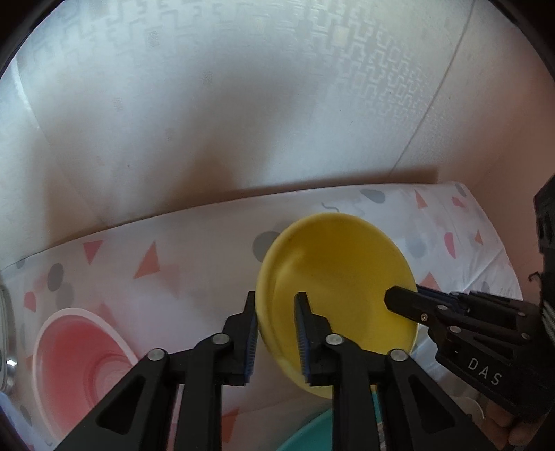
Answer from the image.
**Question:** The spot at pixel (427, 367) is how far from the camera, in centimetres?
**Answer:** 12.1 centimetres

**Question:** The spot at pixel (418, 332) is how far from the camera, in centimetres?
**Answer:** 13.8 centimetres

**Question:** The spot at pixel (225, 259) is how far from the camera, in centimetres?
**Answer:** 15.5 centimetres

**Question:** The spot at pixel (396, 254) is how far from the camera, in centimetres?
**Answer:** 14.1 centimetres

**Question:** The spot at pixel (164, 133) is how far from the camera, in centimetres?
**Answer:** 12.4 centimetres

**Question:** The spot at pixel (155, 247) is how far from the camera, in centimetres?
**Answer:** 15.1 centimetres

